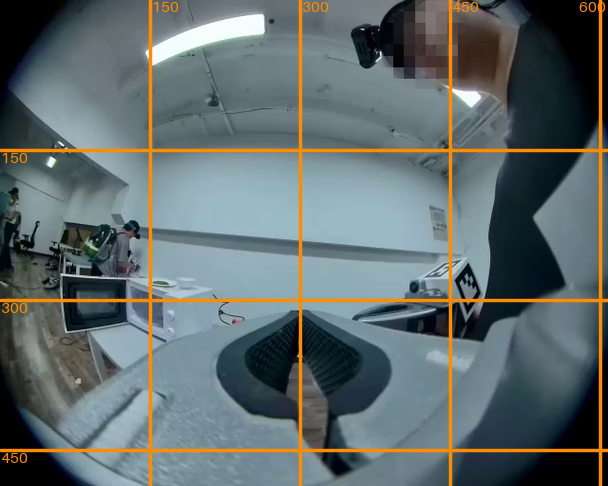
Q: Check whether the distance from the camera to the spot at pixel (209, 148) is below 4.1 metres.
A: Yes.
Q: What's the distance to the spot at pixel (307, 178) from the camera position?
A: About 1.77 metres.
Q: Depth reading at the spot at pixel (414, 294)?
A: About 0.17 metres.
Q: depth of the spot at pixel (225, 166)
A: About 1.74 metres.
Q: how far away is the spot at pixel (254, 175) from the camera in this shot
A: About 1.74 metres.
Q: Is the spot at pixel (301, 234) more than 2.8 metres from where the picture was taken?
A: No.
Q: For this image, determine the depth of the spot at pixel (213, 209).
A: About 1.62 metres.
